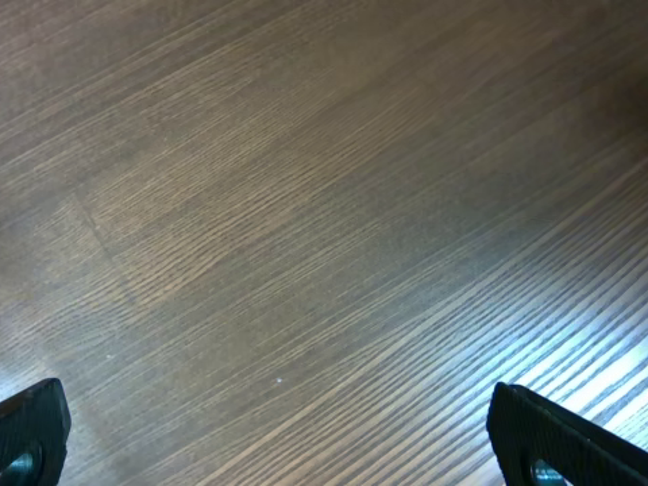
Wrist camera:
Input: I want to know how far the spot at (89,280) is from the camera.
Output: Roughly 296 mm.
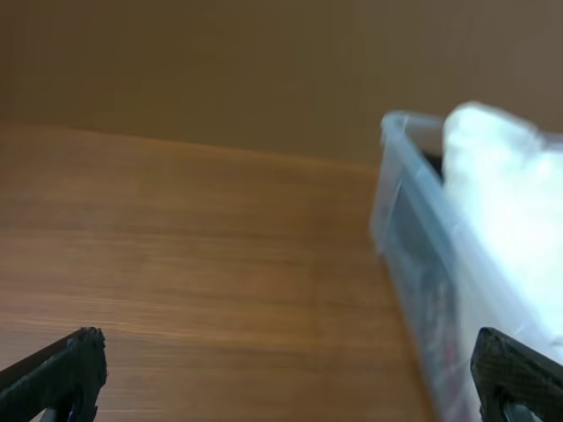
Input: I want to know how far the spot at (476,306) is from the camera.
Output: Roughly 224 mm.
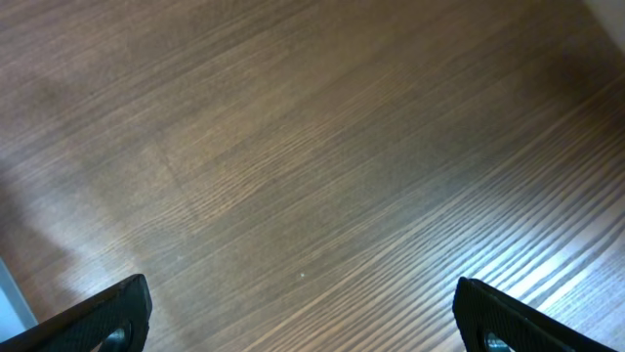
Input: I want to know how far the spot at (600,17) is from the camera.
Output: Roughly 363 mm.
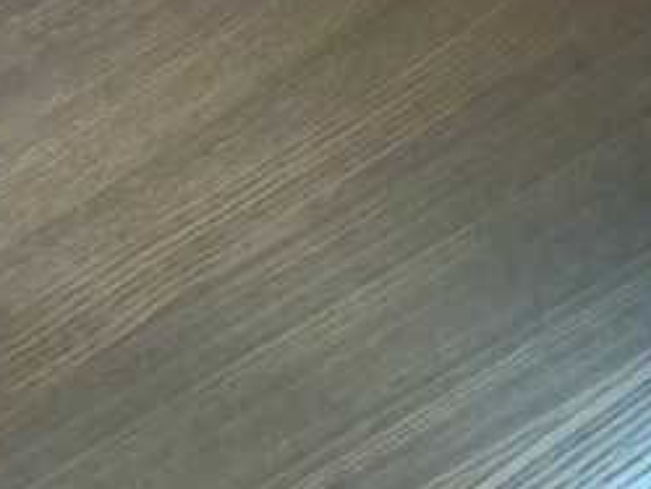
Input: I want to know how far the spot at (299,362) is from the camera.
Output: Roughly 315 mm.
